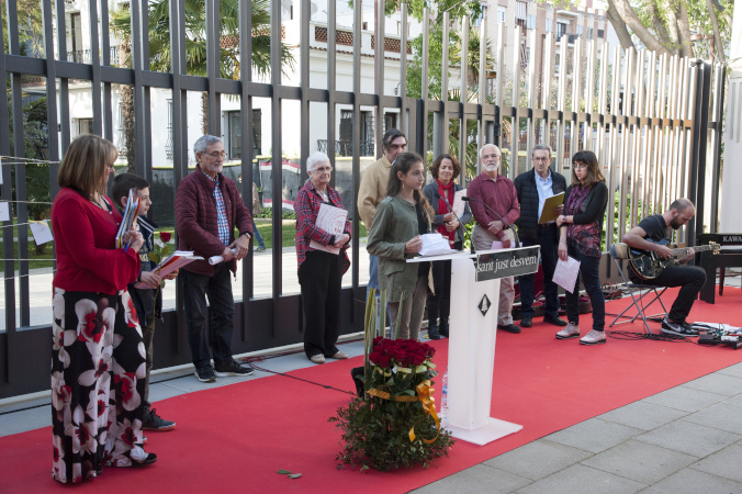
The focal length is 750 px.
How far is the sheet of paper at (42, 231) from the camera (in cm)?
485.9
